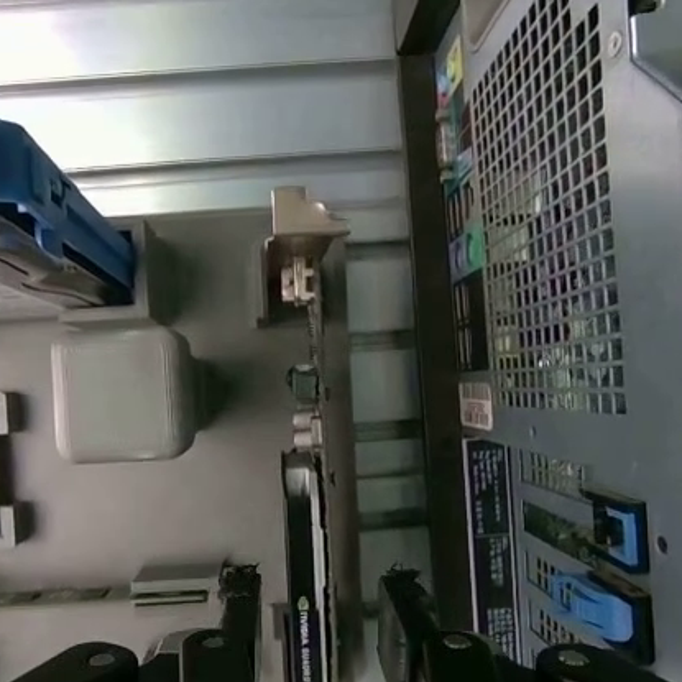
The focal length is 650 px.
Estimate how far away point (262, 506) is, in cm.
28.2
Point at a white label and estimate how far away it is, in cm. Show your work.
Pixel: (475, 395)
Edges: (476, 383), (476, 428)
Size in pixels = 428 - 383 = 45 px
True size ≈ 1.7 cm
Distance from the camera = focal length · true size / size in pixels = 650 · 1.7 / 45 = 24.6 cm
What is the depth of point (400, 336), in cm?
28.6
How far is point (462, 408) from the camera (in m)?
0.269
